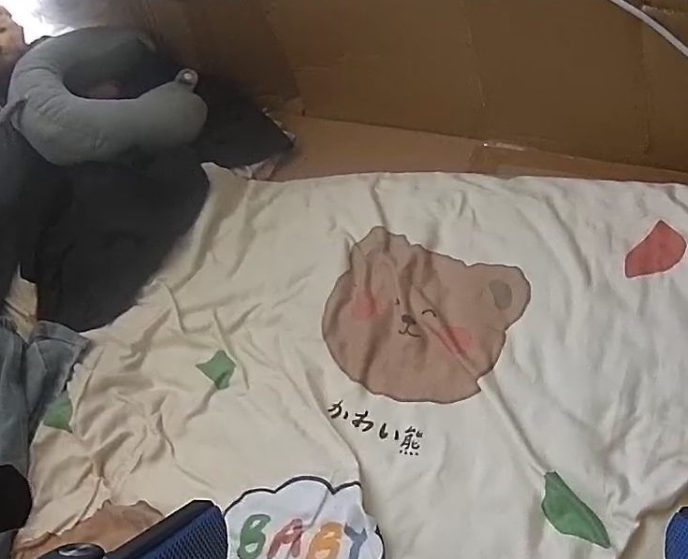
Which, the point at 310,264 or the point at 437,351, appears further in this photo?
the point at 310,264

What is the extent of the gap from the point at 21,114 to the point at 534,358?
0.724 metres

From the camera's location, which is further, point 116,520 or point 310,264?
point 310,264

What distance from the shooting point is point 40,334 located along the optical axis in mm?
834

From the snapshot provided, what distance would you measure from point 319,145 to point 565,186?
37.7 centimetres

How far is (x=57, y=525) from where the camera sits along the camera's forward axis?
0.671 m

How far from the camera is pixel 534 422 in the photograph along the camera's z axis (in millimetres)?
586

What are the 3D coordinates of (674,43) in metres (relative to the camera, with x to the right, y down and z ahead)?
(0.313, -0.242, 0.606)

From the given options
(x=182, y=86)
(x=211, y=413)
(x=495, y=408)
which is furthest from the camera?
(x=182, y=86)

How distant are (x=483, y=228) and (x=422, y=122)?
24.5 cm

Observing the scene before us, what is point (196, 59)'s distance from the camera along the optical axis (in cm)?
103.4

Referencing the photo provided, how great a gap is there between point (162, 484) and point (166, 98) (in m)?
0.530

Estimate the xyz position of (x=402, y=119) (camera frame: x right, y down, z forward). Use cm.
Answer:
(7.6, -22.4, 95.5)

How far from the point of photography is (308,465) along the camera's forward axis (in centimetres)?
62.9

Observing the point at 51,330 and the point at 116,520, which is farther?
the point at 51,330

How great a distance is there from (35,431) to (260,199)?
0.400 metres

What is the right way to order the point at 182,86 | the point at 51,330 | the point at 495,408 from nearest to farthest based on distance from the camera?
the point at 495,408 → the point at 51,330 → the point at 182,86

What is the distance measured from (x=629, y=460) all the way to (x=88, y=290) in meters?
0.649

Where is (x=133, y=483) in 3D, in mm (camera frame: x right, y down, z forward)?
(-223, 203, 678)

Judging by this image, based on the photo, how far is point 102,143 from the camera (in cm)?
85.9

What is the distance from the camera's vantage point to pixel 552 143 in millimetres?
830

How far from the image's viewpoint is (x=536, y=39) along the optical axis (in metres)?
0.735

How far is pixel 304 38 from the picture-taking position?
0.938 m
